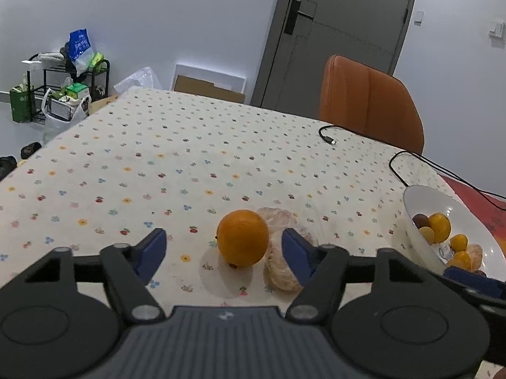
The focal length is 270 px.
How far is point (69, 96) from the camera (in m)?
1.42
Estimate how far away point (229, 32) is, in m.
1.54
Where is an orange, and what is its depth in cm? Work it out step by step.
Position in the image: (241, 232)
Endpoints: (242, 209), (242, 267)
Apparent span = 267 − 209 = 58 px
Real span ≈ 4.4 cm
Distance from the camera = focal length × real span / apparent span = 270 × 4.4 / 58 = 20.5 cm
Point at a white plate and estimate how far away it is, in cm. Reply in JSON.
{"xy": [421, 199], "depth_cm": 30.8}
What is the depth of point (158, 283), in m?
0.17
